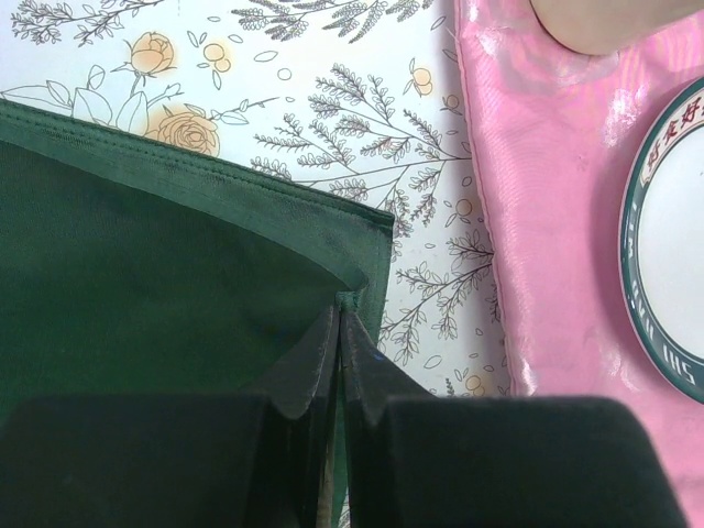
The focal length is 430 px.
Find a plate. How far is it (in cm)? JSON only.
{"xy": [661, 248], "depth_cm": 24.1}
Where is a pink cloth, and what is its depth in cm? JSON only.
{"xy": [561, 118], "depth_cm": 22.3}
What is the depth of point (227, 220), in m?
0.188
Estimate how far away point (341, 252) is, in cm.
20.2
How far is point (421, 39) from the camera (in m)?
0.216
